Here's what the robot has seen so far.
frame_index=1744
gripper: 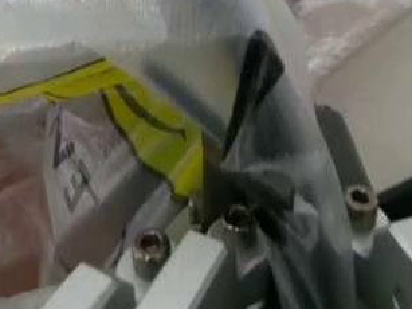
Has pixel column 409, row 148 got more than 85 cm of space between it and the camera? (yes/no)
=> No
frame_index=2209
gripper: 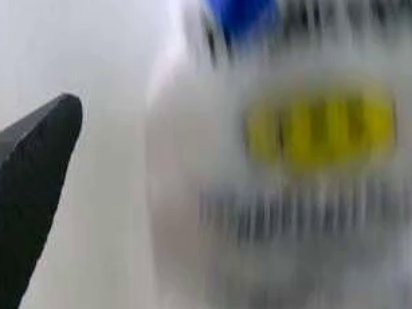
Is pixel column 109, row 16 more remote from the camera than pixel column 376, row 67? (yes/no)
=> Yes
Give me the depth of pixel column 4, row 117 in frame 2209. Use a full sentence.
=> From the lens, pixel column 4, row 117 in frame 2209 is about 61.8 cm away.
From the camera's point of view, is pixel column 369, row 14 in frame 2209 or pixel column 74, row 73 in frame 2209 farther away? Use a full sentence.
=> Measured from the camera, the farther of pixel column 74, row 73 in frame 2209 and pixel column 369, row 14 in frame 2209 is pixel column 74, row 73 in frame 2209.
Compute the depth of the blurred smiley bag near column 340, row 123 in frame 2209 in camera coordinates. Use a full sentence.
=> The distance between the lens and the blurred smiley bag near column 340, row 123 in frame 2209 is 41.3 cm.
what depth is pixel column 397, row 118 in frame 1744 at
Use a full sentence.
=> Relative to the camera, pixel column 397, row 118 in frame 1744 sits at a depth of 40.1 cm.
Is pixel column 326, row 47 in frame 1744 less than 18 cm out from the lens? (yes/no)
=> No
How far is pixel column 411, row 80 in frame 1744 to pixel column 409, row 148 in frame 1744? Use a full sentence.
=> The Euclidean distance from pixel column 411, row 80 in frame 1744 to pixel column 409, row 148 in frame 1744 measures 5.6 cm.
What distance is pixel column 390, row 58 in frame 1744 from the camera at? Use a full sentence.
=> Seen from the camera, pixel column 390, row 58 in frame 1744 lies at a depth of 37.6 cm.
